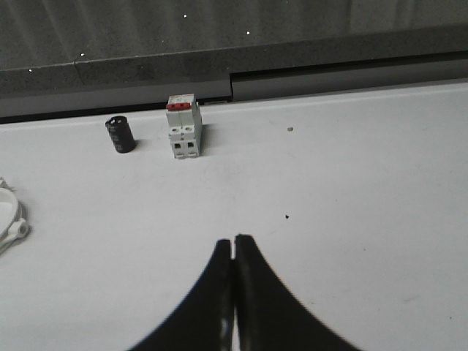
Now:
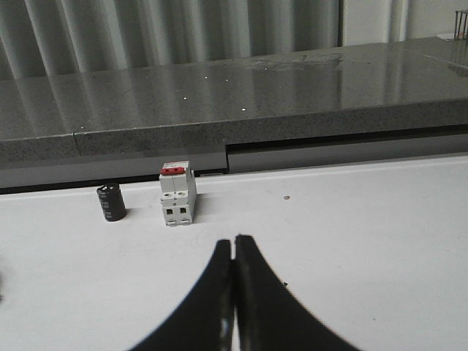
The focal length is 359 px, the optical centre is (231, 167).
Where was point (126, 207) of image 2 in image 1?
[135, 138]
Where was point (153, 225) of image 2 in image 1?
[162, 157]
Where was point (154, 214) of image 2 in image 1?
[163, 146]
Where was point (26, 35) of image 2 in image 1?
out of view
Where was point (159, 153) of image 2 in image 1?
[163, 81]
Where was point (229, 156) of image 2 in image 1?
[234, 83]
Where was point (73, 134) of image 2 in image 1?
[74, 62]
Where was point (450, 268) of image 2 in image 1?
[438, 202]
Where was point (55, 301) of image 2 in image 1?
[81, 231]
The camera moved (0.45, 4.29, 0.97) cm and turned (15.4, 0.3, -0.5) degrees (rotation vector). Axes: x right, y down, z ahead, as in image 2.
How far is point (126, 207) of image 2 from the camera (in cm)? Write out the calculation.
In image 1: (135, 138)
Lens distortion: small
Without the rotation = (135, 138) rotated by (-15.4, -0.3, 0.5) degrees = (131, 235)
Disparity in y = 235 − 207 = 28 px
Pixels from centre = 235 − 167 = 68 px
Depth = (focal length × move down − pixels from centre × move ahead) / disparity = (359 × 4.29 − 68 × 0.97) / 28 = (1540.11 − 65.96) / 28 = 1474.15 / 28 = 52.6 cm
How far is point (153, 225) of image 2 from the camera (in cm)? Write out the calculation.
In image 1: (162, 157)
Lens distortion: small
Without the rotation = (162, 157) rotated by (-15.4, -0.3, 0.5) degrees = (158, 255)
Disparity in y = 255 − 225 = 30 px
Pixels from centre = 255 − 167 = 88 px
Depth = (focal length × move down − pixels from centre × move ahead) / disparity = (359 × 4.29 − 88 × 0.97) / 30 = (1540.11 − 85.36) / 30 = 1454.75 / 30 = 48.5 cm
